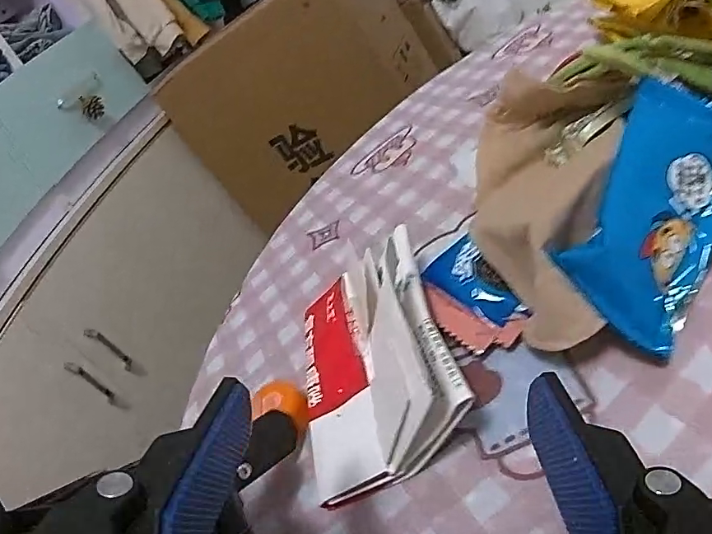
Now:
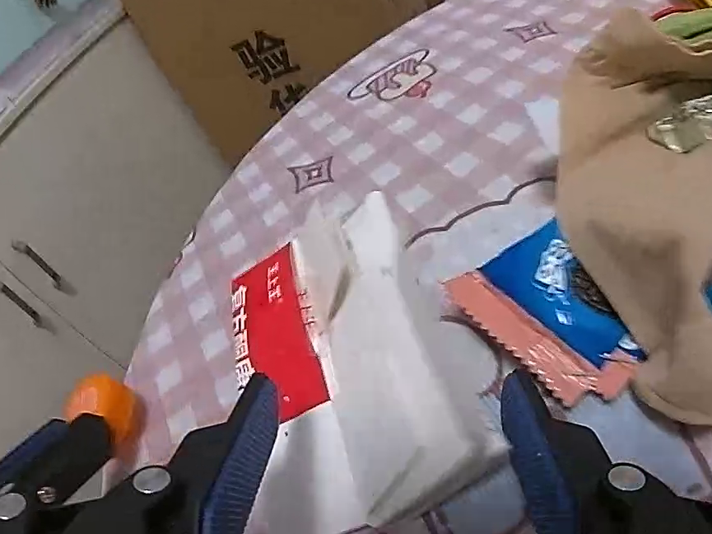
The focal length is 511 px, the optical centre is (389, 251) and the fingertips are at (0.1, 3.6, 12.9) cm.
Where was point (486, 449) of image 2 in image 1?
[449, 399]
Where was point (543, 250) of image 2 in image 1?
[458, 252]
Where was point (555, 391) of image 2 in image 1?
[469, 346]
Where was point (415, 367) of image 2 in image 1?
[407, 349]
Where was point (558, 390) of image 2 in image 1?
[471, 345]
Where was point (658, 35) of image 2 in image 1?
[541, 82]
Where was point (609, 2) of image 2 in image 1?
[550, 58]
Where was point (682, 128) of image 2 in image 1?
[566, 148]
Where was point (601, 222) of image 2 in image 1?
[489, 226]
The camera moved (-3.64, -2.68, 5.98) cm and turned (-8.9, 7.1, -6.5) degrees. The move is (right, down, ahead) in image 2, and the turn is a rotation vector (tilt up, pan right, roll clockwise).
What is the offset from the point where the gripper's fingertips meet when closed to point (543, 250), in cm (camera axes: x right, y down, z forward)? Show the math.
In image 1: (458, 252)
Lens distortion: small
Corrected for the turn = (458, 252) rotated by (8.9, -7.1, 6.5) degrees = (399, 177)
Disparity in x = 399 − 543 = -144 px
Pixels from centre = 399 − 389 = 10 px
Depth = (focal length × move right − pixels from centre × move ahead) / disparity = (511 × (-3.64) − 10 × 5.98) / (-144) = (-1860.04 − 59.8) / (-144) = -1919.84 / (-144) = 13.3 cm
Right of the camera ≈ 4.2 cm
Down from the camera ≈ 0.0 cm
Offset = (right, down, depth) − fingertips = (4.2, 0.0, 13.3) − (0.1, 3.6, 12.9) = (4.1, -3.6, 0.4) cm
Between the fingers? no
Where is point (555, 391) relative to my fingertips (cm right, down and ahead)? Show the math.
In image 1: (469, 346)
Lens distortion: small
Corrected for the turn = (469, 346) rotated by (8.9, -7.1, 6.5) degrees = (398, 270)
Disparity in x = 398 − 555 = -157 px
Pixels from centre = 398 − 389 = 9 px
Depth = (focal length × move right − pixels from centre × move ahead) / disparity = (511 × (-3.64) − 9 × 5.98) / (-157) = (-1860.04 − 53.82) / (-157) = -1913.86 / (-157) = 12.2 cm
Right of the camera ≈ 4.2 cm
Down from the camera ≈ 3.6 cm
Offset = (right, down, depth) − fingertips = (4.2, 3.6, 12.2) − (0.1, 3.6, 12.9) = (4.1, 0.0, -0.7) cm
Between the fingers? maybe
